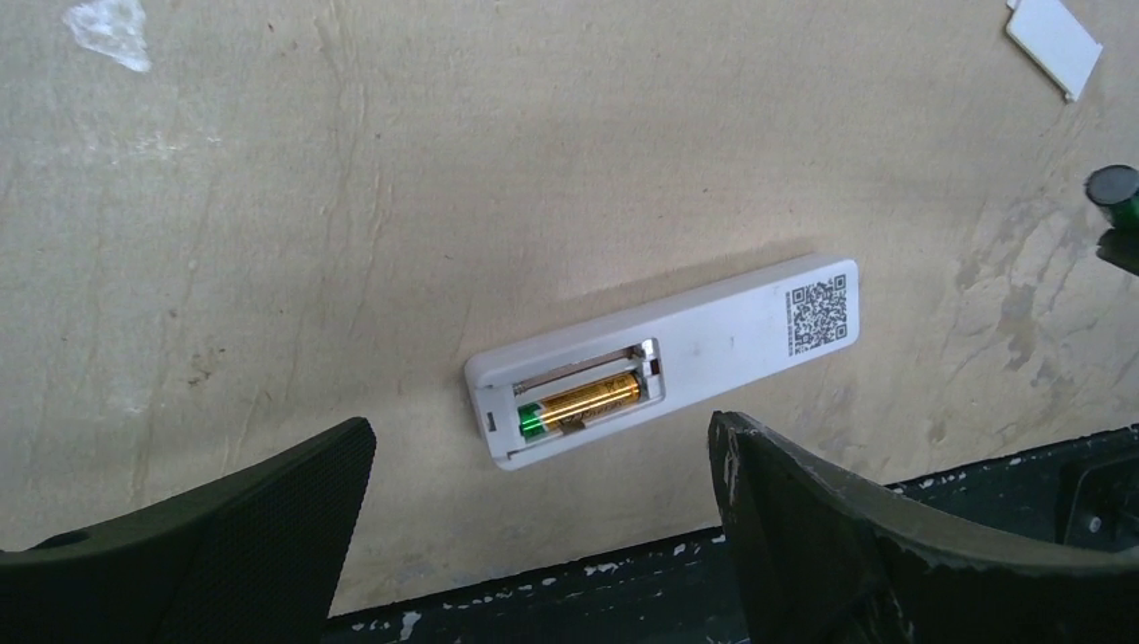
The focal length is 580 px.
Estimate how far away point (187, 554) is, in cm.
7.6
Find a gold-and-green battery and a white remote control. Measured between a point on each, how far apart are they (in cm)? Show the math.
Gold-and-green battery: at (580, 400), depth ≈ 19.0 cm
White remote control: at (673, 354), depth ≈ 19.5 cm
Offset in the image plane ≈ 3.5 cm
Depth offset = 19.5 - 19.0 = 0.5 cm
Straight-line distance = sqrt(offset in the image plane^2 + depth offset^2) = sqrt(3.5^2 + 0.5^2) = 3.5 cm
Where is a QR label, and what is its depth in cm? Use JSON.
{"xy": [818, 315], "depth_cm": 21.4}
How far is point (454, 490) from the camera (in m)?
0.200
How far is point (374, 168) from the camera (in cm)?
16.6
